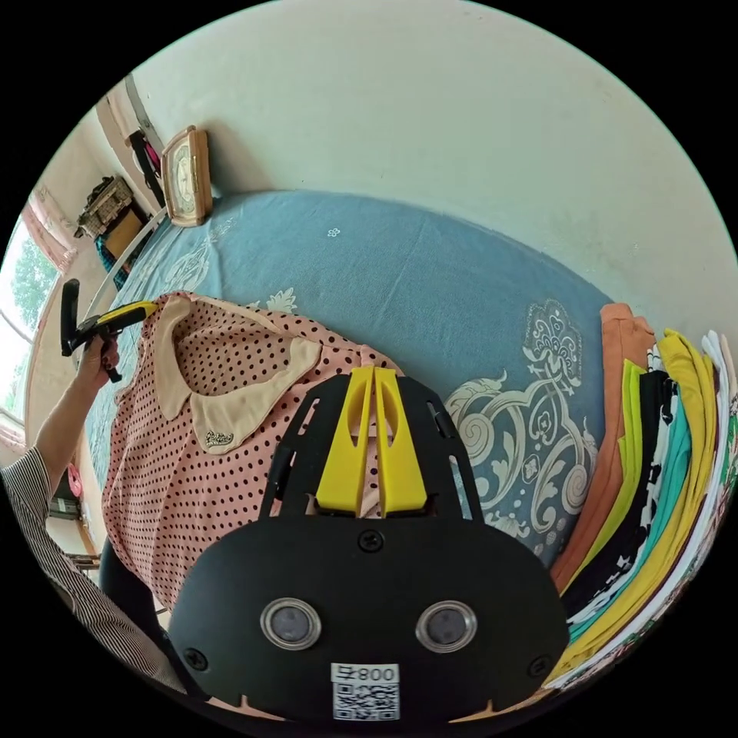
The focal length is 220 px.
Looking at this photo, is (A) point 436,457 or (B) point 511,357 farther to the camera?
(B) point 511,357

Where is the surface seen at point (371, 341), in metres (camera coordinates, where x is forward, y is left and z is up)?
(0.229, -0.001, 0.038)

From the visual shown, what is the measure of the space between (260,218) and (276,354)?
349 millimetres

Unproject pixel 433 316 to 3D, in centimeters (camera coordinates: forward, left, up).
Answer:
(22.8, -7.0, 6.8)

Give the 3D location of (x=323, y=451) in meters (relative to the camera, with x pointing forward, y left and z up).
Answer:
(0.073, 0.017, -0.026)

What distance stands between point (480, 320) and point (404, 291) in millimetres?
94

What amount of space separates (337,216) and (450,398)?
1.107 ft

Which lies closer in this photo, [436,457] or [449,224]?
[436,457]

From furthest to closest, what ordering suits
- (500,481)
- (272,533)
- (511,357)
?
(511,357), (500,481), (272,533)

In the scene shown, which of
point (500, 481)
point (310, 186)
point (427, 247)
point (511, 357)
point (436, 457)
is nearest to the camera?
point (436, 457)

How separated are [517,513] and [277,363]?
300 mm

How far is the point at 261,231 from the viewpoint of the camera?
12.85 inches

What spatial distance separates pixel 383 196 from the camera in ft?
1.021

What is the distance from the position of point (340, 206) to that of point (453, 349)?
32.5 centimetres

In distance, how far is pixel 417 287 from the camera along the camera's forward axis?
0.794 feet

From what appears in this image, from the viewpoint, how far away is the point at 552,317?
213 mm

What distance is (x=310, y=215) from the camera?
0.316 metres

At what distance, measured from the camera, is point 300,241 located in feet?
0.973

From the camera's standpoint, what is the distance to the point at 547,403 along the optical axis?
0.611ft

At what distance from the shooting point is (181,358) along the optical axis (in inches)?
9.84

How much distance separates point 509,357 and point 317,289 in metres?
0.244

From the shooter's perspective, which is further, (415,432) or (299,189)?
(299,189)

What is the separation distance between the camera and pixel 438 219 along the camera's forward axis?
0.277m
